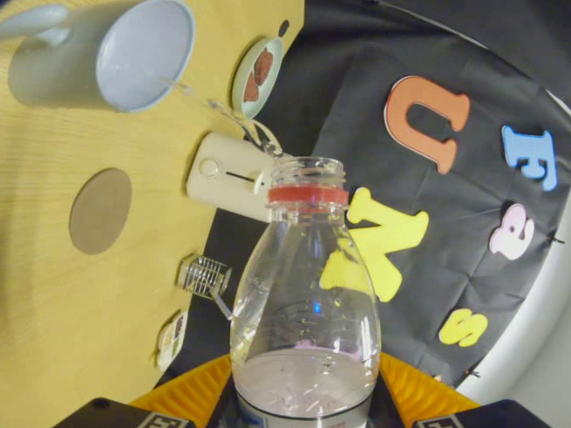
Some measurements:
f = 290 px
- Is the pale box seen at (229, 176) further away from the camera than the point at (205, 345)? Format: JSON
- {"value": false}
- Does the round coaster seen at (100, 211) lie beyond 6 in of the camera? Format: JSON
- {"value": true}
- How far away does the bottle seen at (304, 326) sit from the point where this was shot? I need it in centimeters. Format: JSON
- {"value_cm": 9.0}
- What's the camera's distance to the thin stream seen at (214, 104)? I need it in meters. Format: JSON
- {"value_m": 0.460}
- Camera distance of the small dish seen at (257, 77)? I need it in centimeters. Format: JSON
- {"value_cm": 53.7}
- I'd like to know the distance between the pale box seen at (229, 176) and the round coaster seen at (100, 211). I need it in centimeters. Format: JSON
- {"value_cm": 21.5}
